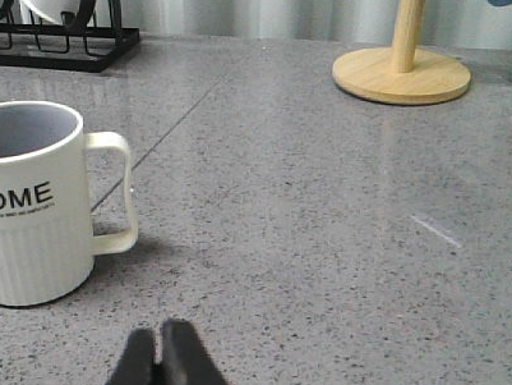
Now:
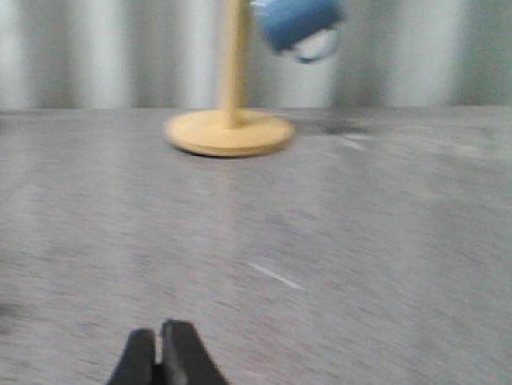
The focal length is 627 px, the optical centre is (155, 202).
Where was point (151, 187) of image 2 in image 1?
[313, 133]
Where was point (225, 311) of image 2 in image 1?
[391, 279]
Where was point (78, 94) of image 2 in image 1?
[238, 21]
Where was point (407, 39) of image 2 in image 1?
out of view
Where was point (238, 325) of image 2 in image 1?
[404, 296]
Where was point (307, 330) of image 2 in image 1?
[478, 310]
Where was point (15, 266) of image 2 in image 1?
[183, 207]
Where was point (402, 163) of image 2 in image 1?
out of view
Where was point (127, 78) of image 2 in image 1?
[289, 6]
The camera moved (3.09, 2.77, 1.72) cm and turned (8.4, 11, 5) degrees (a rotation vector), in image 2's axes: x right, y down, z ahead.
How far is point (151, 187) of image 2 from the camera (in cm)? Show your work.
In image 1: (313, 133)
Lens distortion: small
Without the rotation = (313, 133) rotated by (-8.4, -11, -5) degrees = (186, 218)
Shift in x = 186 - 151 = 35 px
Pixels from centre = 186 - 155 = 31 px
Depth = (focal length * move right - pixels from centre * move ahead) / shift = (627 * 3.09 - 31 * 1.72) / 35 = (1937.43 - 53.32) / 35 = 1884.11 / 35 = 53.8 cm
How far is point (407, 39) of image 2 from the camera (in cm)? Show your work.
In image 1: out of view, so can't triangulate
Depth ~ 73.3 cm
